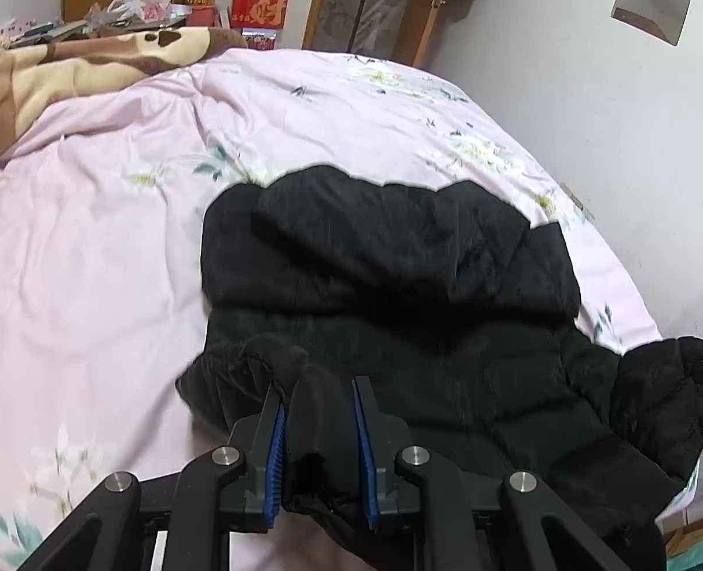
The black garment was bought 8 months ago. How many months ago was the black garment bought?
The black garment was bought 8 months ago.

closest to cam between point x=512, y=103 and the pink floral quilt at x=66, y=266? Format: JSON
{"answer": "pink floral quilt at x=66, y=266"}

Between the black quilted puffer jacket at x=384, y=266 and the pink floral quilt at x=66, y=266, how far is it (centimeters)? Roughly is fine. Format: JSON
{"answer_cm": 37}

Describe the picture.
A gripper with blue-lined jaws holds part of a black puffy jacket spread on a pale pink floral bed cover, with a brown and tan blanket and some clutter behind it.

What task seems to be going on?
Folding a black jacket

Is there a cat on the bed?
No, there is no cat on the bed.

